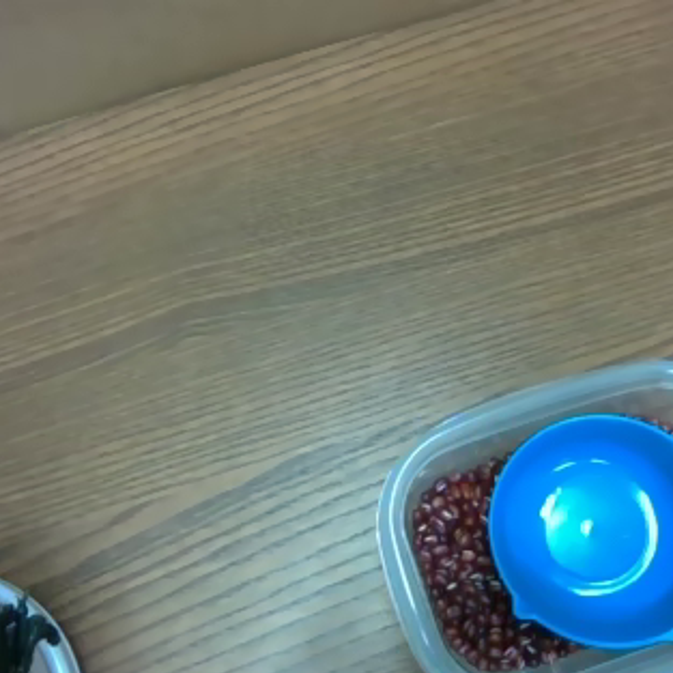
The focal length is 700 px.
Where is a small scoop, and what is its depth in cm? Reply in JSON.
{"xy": [605, 527], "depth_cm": 29.1}
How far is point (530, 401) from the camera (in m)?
0.286
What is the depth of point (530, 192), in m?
0.405
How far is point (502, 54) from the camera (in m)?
0.439
